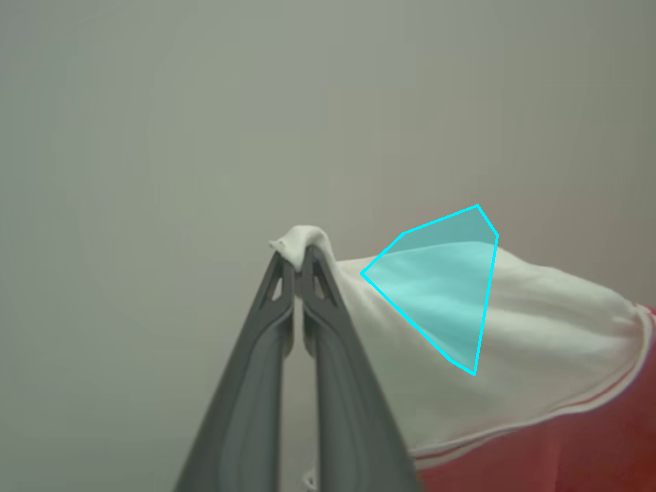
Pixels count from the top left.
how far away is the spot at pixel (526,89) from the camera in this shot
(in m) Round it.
0.24 metres
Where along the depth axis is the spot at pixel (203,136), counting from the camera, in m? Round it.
0.20 metres
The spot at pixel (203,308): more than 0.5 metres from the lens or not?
Nope
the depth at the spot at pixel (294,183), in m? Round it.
0.22 metres
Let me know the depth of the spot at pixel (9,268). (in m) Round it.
0.19 metres
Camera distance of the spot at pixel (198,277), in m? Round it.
0.22 metres
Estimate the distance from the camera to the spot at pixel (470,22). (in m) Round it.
0.22 metres
